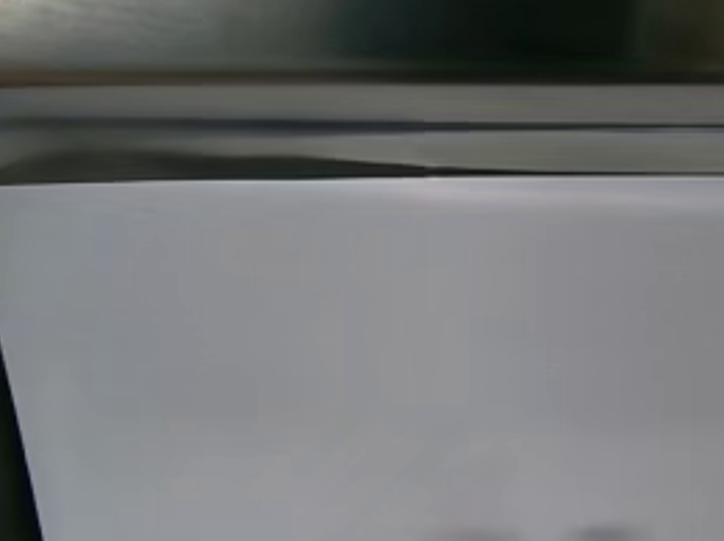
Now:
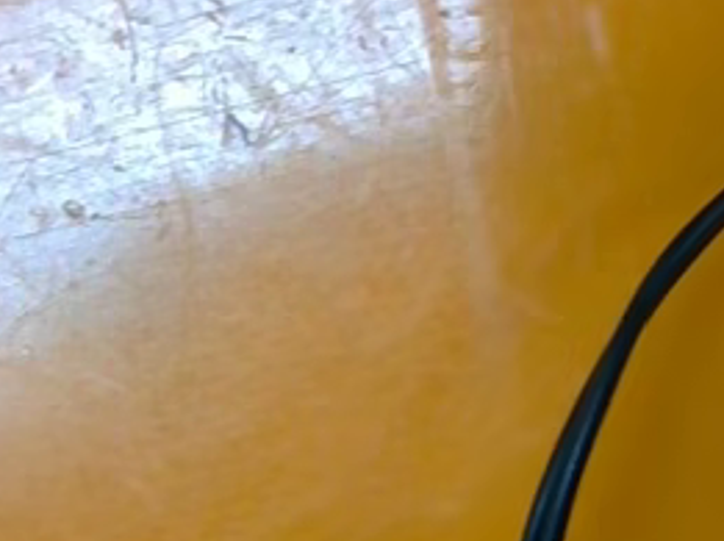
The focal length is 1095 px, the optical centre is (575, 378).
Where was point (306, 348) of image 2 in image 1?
out of view
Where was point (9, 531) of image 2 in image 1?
out of view
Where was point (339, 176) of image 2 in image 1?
out of view
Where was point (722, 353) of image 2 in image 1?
out of view
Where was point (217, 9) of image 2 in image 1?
out of view
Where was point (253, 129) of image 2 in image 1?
out of view
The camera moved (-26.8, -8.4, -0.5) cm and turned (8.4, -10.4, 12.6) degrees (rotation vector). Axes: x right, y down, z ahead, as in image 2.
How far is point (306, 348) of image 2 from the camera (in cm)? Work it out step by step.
Same point in image 1: out of view, so can't triangulate
Estimated depth ~ 9.5 cm
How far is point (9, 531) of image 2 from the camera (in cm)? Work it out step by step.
Same point in image 1: out of view, so can't triangulate
Estimated depth ~ 9.9 cm
